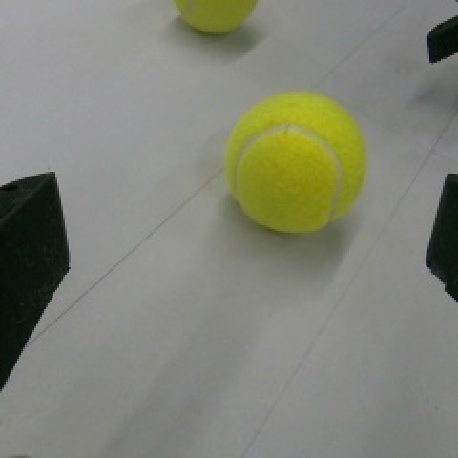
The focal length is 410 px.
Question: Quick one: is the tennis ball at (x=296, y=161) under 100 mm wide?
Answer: Yes.

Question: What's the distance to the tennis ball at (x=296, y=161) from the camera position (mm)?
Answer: Roughly 169 mm.

